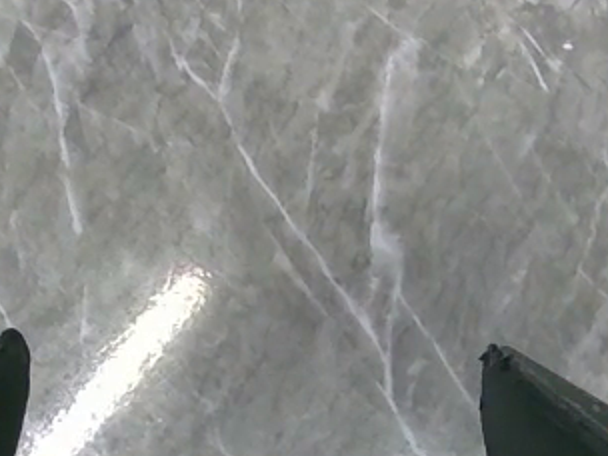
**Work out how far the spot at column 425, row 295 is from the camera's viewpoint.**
34 centimeters

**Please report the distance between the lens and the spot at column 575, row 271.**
34 centimeters

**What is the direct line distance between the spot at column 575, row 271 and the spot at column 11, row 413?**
27 centimeters

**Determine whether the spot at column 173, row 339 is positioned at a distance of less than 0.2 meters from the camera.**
no

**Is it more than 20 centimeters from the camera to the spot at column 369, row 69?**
yes

